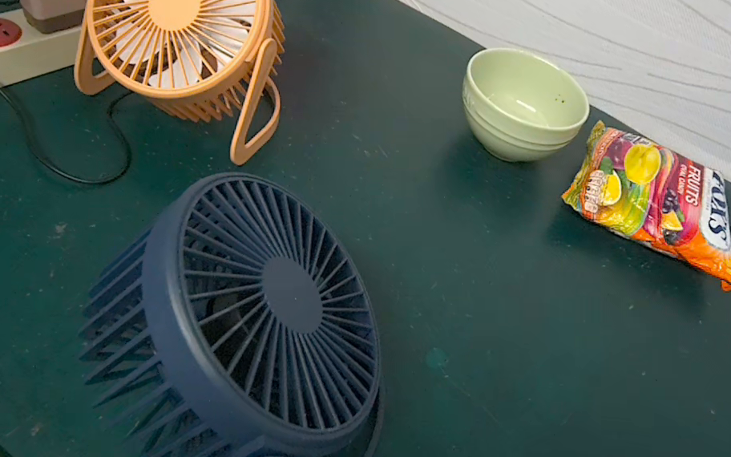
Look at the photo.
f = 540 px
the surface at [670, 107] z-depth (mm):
573
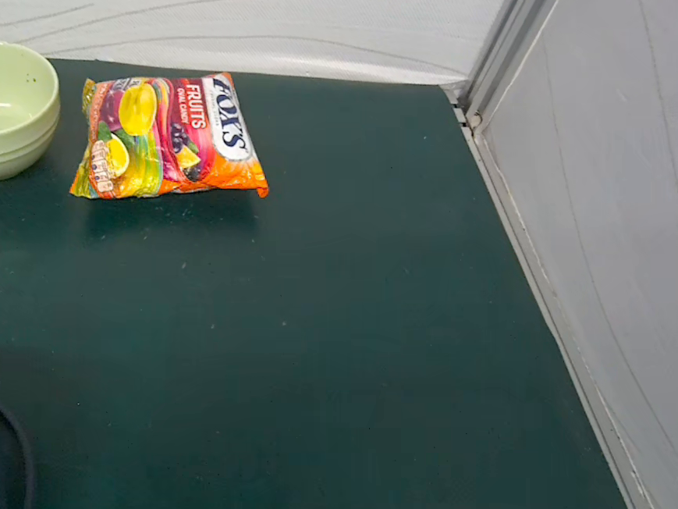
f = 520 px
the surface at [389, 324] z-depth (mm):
417
